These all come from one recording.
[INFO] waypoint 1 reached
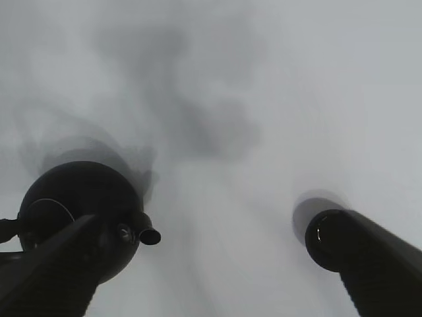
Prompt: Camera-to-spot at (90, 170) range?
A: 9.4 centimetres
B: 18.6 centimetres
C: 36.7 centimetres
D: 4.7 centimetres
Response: C

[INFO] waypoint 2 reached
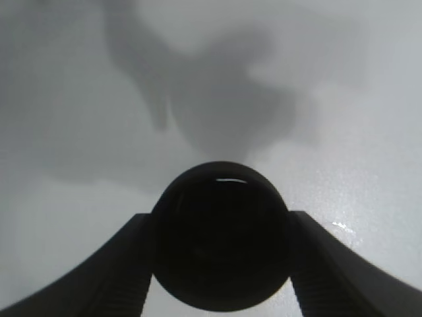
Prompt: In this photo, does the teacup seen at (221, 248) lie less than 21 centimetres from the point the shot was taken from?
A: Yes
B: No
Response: A

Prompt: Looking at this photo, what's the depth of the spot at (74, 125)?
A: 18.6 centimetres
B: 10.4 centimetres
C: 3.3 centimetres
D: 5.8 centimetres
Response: A

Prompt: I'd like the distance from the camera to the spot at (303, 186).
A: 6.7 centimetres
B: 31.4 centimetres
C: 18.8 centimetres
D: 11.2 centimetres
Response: C

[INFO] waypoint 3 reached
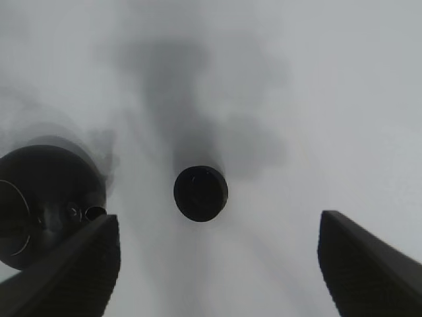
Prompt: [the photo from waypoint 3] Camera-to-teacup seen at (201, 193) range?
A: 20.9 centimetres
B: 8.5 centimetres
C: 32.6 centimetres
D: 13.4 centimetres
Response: C

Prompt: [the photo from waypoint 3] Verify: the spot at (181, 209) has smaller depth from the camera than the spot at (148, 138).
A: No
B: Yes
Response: B

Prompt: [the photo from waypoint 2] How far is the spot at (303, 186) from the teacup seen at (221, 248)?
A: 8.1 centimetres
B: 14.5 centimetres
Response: A

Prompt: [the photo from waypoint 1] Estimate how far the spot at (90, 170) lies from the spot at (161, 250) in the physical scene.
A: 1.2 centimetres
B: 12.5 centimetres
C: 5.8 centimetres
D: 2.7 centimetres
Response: B

